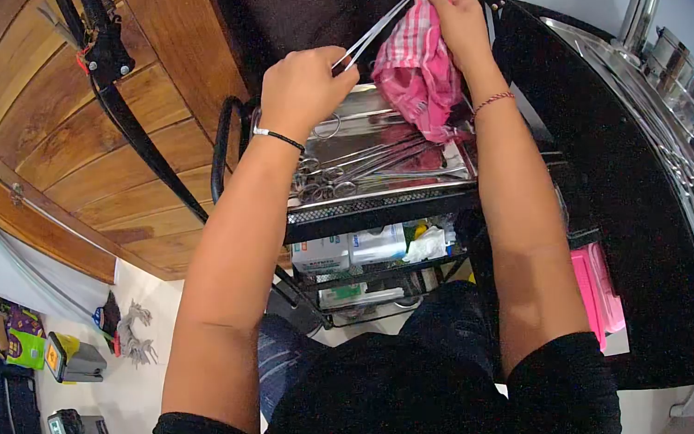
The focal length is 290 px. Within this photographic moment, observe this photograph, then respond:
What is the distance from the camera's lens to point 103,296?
111.4 centimetres

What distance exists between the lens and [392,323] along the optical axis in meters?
1.000

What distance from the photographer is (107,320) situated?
1017 millimetres

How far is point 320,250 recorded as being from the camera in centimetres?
50.5

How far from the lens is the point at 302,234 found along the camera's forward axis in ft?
1.051

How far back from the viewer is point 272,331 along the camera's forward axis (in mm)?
574

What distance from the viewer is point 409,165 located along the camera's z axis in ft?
1.386
